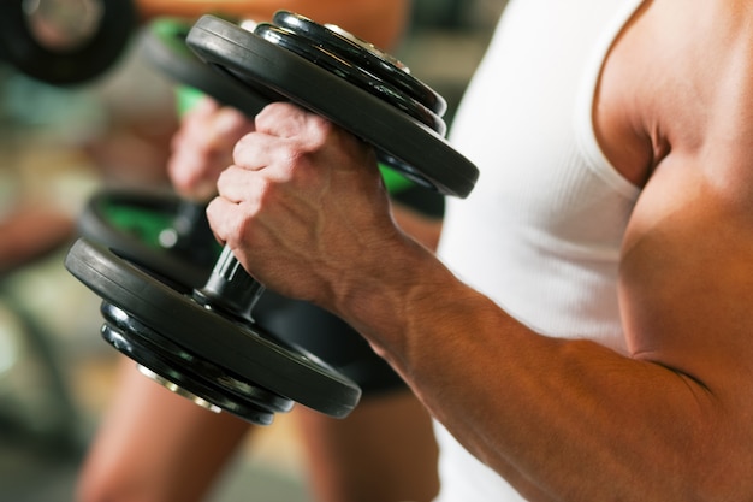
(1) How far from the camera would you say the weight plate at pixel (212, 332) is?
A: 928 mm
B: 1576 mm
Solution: A: 928 mm
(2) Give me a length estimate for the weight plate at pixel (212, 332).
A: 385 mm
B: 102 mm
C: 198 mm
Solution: C: 198 mm
